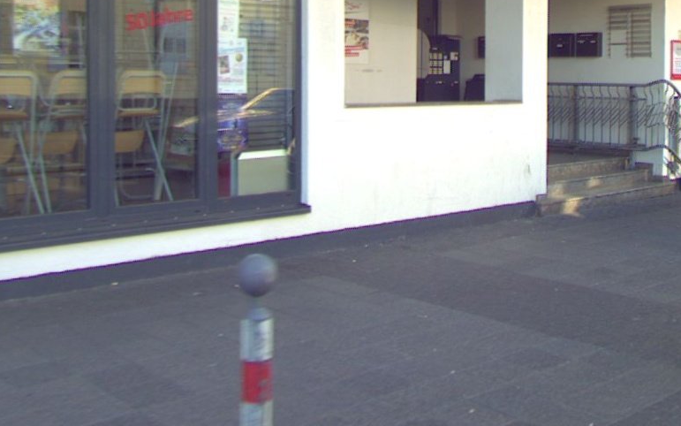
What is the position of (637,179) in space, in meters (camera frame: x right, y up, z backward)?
(3.71, 0.40, -10.91)

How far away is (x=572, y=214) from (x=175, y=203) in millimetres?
4555

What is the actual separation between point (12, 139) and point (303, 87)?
2.27m

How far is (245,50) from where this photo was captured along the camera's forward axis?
687cm

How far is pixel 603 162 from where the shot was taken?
11143 millimetres

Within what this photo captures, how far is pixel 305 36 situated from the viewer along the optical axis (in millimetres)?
7106

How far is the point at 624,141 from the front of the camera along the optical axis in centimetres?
1137

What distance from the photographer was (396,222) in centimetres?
801

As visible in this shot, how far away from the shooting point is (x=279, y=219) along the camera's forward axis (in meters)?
7.15

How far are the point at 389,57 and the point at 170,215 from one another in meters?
4.74

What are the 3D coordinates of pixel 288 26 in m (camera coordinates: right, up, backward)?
(-0.43, 1.48, -7.14)

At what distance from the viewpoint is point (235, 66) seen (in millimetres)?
6846

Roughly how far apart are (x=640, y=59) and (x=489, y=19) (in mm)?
3111

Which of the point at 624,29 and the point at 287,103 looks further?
the point at 624,29

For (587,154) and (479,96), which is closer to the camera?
(479,96)

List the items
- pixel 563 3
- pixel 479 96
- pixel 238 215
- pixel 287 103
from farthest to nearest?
pixel 563 3 → pixel 479 96 → pixel 287 103 → pixel 238 215

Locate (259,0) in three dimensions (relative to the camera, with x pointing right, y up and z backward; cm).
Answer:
(-66, 165, -696)

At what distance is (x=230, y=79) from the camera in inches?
269

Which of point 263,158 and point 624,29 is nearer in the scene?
point 263,158

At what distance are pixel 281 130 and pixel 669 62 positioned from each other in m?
6.22

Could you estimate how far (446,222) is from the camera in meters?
8.48

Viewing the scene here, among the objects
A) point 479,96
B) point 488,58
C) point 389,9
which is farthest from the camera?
point 389,9

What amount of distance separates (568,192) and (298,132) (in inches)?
158
